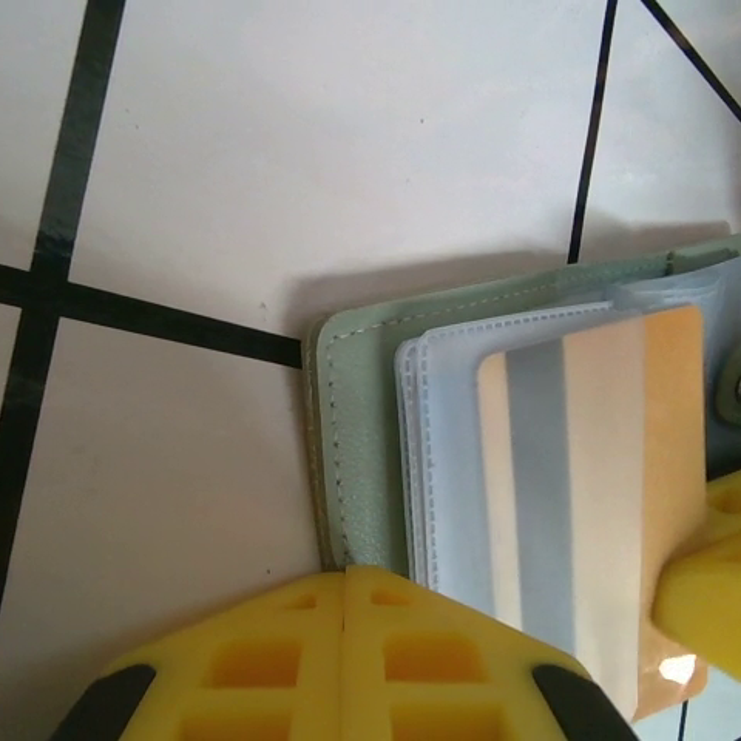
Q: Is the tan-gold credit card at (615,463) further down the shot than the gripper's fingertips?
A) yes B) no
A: B
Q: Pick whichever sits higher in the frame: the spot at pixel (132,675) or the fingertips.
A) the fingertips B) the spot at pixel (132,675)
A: A
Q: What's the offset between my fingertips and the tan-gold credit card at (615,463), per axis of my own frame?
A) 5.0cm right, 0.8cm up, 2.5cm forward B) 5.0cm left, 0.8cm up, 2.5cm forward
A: A
